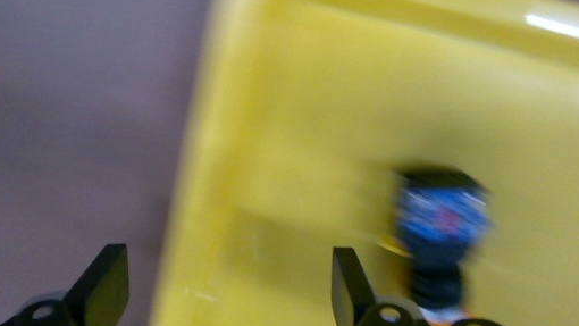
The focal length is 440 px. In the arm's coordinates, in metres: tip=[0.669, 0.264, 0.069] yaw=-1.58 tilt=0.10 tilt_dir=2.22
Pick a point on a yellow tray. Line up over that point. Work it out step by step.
Yellow tray: pixel (358, 65)
Spot straight below the gripper: (250, 194)
Error right in the picture ≈ 0.054 m
Error up in the picture ≈ 0.068 m
Picture right, in the arm's axes = (cos(yaw), sin(yaw)) = (cos(-1.58), sin(-1.58)) = (-0.009, -1.000)
Picture up, in the arm's axes = (-sin(yaw), cos(yaw)) = (1.000, -0.009)
Move = error right · picture right + error up · picture up = 0.054 · (-0.009, -1.000) + 0.068 · (1.000, -0.009) = (0.068, -0.055) m
Target = tip + move = (0.669, 0.264) + (0.068, -0.055) = (0.737, 0.209) m
Distance to move = √(0.068² + (-0.055)²) = 0.087 m
Already lined up (within 0.02 m)? 0.087 ≥ 0.02, so no
